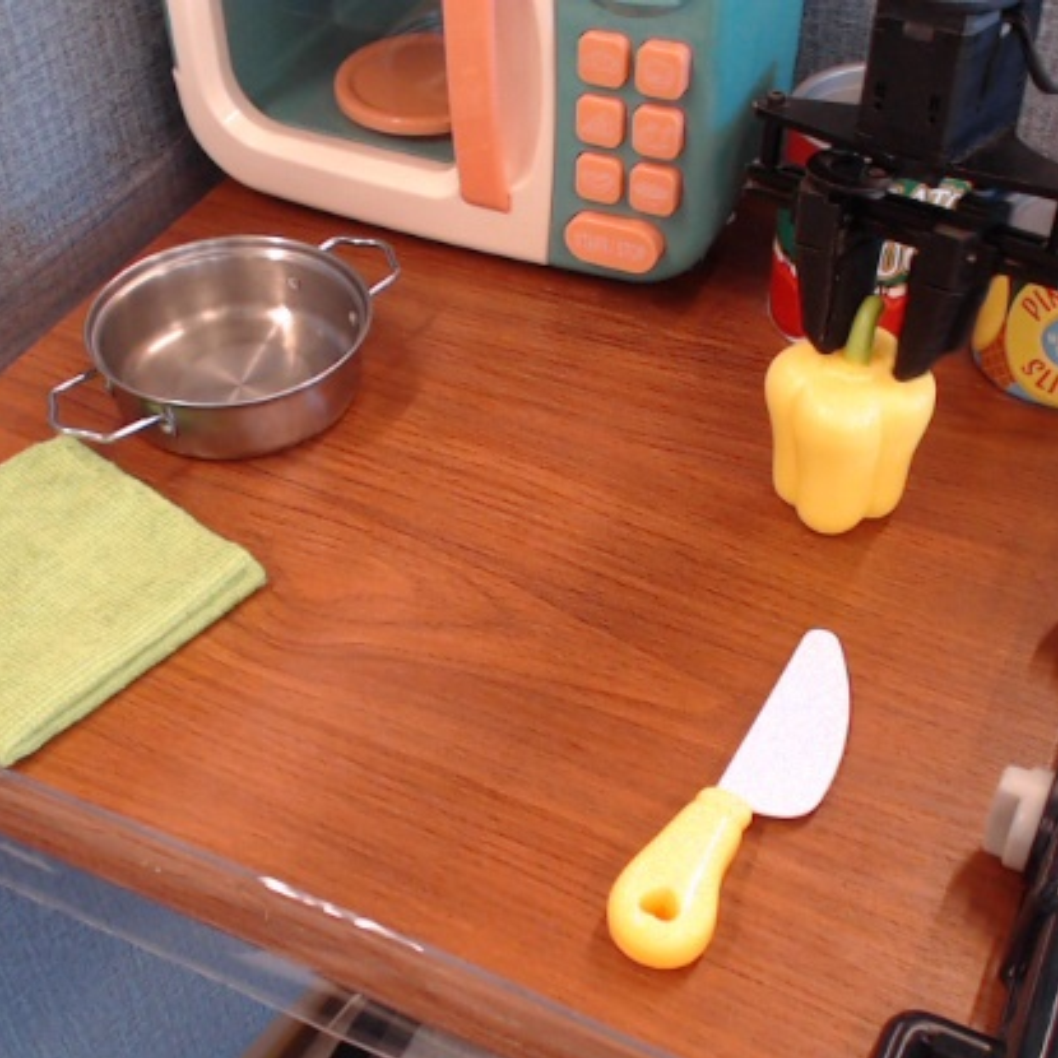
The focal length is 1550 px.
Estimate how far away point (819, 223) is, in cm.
44.7
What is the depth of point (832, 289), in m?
0.460
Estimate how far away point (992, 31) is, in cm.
40.6
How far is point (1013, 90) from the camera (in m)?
0.432
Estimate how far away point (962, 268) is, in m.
0.424
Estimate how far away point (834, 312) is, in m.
0.468
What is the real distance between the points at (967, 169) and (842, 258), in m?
0.051
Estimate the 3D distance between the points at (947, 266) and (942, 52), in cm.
5.6
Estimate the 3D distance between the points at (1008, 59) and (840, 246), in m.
0.066
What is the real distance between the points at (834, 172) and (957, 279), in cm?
5.0
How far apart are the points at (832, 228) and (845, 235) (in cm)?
0.9
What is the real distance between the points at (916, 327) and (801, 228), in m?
0.045
